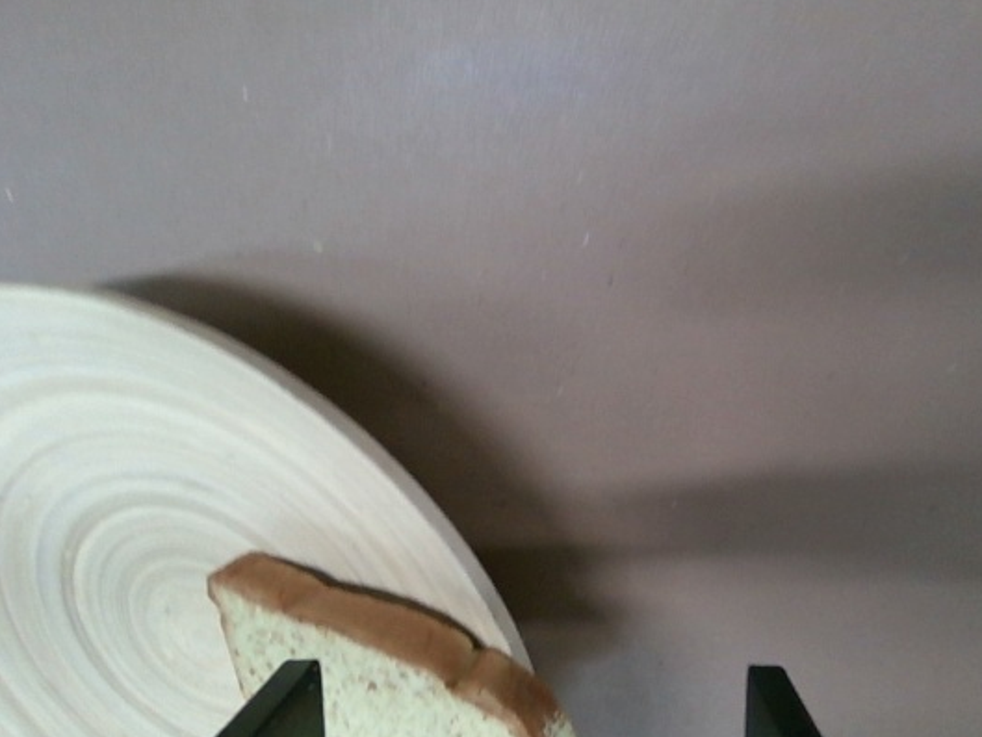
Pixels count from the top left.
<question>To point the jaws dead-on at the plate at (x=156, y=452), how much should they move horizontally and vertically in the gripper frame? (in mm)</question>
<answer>136 millimeters to the left, then 39 millimeters up</answer>
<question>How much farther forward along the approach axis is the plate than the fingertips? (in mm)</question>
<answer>87 millimeters</answer>
